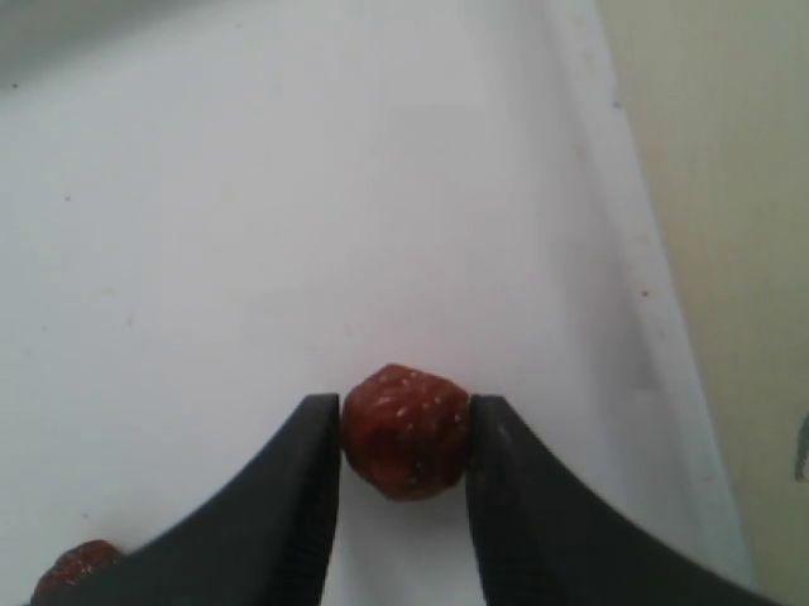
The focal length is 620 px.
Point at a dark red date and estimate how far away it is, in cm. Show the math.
Position in the image: (407, 429)
Endpoints: (401, 500), (408, 367)
Apparent span = √((408 − 401)² + (500 − 367)²) = 133 px
Actual span ≈ 2.5 cm
Distance from the camera = focal length × actual span ÷ apparent span = 620 × 2.5 ÷ 133 = 11.7 cm
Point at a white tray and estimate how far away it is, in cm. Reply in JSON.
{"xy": [253, 188], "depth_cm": 12.8}
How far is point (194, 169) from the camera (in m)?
0.13
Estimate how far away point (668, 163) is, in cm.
11.5
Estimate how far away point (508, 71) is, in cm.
11.4
